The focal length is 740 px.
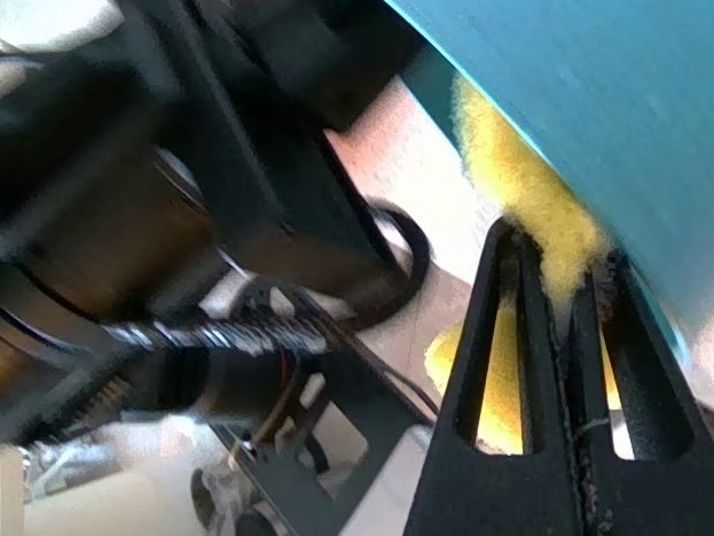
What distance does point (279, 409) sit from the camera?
0.624 meters

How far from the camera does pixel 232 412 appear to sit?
0.605m

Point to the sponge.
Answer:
(516, 177)

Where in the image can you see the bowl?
(638, 44)

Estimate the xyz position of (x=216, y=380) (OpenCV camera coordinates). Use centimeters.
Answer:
(-10.3, 8.5, 58.4)

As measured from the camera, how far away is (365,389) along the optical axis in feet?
1.947

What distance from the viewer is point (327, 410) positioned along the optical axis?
614 mm

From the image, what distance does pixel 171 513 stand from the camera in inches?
82.05

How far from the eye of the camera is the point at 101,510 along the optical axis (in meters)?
2.071

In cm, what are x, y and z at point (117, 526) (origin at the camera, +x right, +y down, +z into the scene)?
(-59.8, 65.7, 200.7)

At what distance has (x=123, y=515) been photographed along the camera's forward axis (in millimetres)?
2056

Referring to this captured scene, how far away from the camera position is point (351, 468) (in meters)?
0.585
